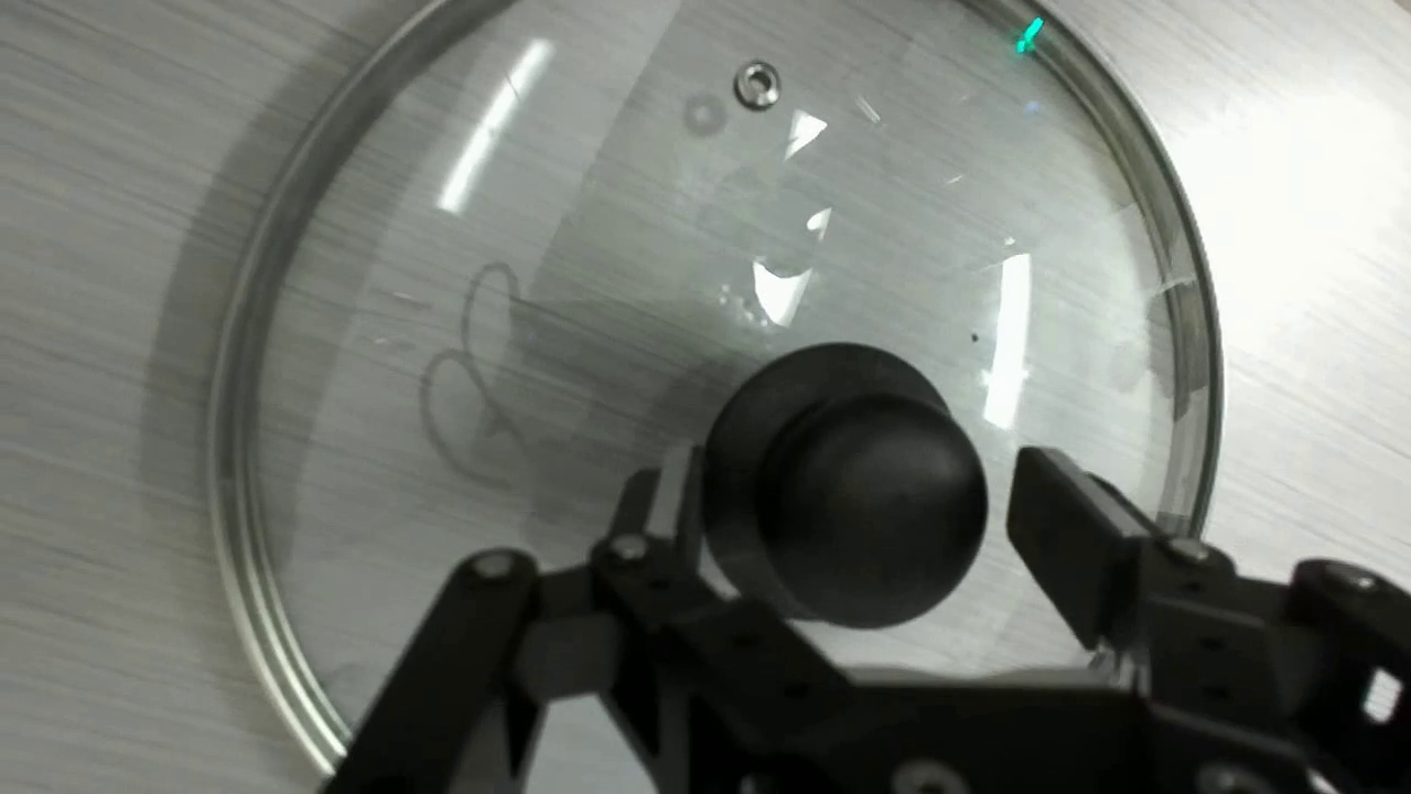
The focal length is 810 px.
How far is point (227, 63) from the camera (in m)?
0.16
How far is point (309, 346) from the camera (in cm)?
17.0
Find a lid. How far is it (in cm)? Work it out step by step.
Pixel: (658, 191)
Edges: (213, 408), (1204, 272)
Span in pixels = √((1204 - 213)² + (408 - 272)²) = 1000 px
Real span ≈ 24.2 cm
Distance from the camera = focal length × real span / span in pixels = 810 × 24.2 / 1000 = 19.6 cm
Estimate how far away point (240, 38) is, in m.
0.16
